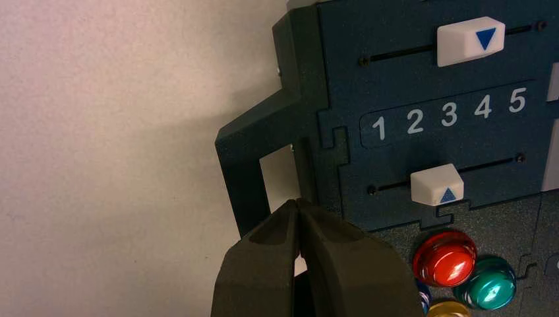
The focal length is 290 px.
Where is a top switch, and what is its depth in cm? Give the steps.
Pixel: (470, 39)
Edges: (466, 21), (474, 58)
Size in the image = √((474 − 466)² + (58 − 21)²) = 38 px
Real size ≈ 1.2 cm
Distance from the camera = focal length × real size / size in the image = 290 × 1.2 / 38 = 9.2 cm
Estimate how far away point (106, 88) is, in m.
0.143
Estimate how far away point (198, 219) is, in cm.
17.6
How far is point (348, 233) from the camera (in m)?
0.094
